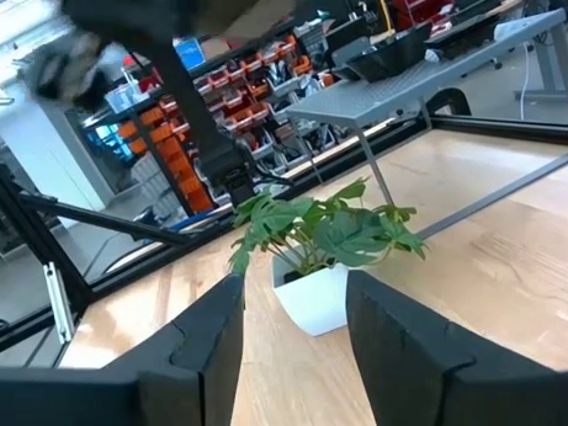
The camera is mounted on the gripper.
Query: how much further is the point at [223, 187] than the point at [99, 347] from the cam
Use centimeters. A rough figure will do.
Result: The gap is 20cm.
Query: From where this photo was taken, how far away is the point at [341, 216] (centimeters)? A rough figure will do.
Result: 33cm.
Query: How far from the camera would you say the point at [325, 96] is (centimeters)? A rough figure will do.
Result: About 61cm from the camera.
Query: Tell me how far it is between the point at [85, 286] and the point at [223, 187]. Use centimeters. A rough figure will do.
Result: Somewhere around 32cm.
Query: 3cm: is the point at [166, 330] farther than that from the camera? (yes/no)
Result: Yes.
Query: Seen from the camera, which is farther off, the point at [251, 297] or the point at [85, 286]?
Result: Looks like the point at [85, 286].
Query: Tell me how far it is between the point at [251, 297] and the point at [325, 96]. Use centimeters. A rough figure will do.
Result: Straight line: 32cm.
